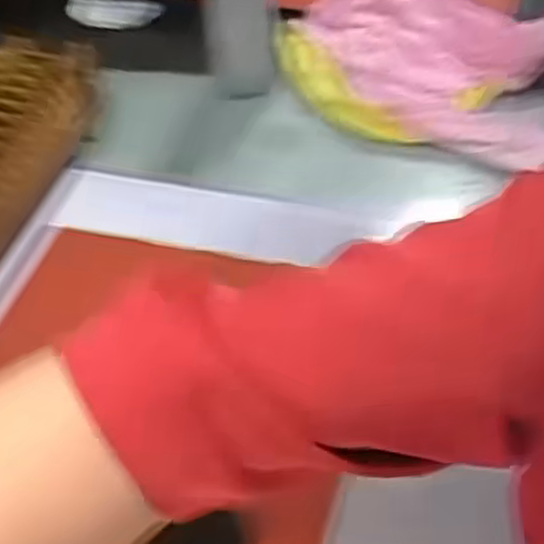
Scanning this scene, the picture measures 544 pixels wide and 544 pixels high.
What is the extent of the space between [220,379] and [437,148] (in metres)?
0.414

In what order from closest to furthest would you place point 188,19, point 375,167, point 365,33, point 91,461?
point 91,461
point 375,167
point 365,33
point 188,19

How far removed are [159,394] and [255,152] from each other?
40.0cm

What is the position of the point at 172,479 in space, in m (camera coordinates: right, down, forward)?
(-0.036, 0.076, 0.292)

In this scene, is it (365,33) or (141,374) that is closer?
(141,374)

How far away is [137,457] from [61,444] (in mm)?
27

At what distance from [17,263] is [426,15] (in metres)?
0.403

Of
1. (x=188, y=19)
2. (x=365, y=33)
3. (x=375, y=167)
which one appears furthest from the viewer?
(x=188, y=19)

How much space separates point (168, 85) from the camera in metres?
0.737

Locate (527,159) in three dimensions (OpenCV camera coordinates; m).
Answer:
(0.202, -0.089, 0.630)

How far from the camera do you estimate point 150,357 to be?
27.7cm

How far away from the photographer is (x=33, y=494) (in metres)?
0.266

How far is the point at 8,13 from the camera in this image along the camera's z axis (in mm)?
862

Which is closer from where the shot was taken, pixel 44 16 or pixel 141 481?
pixel 141 481

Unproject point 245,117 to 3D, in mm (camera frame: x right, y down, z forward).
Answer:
(-23, -133, 694)

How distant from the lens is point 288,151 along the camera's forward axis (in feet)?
2.109

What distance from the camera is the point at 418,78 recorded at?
673 mm

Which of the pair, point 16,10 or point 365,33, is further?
point 16,10

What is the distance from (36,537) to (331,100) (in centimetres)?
48.3

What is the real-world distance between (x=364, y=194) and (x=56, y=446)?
39.4 centimetres

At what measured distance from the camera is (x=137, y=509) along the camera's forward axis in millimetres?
289

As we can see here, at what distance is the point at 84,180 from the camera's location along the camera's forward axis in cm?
64.8

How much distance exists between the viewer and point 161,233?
62.1 centimetres
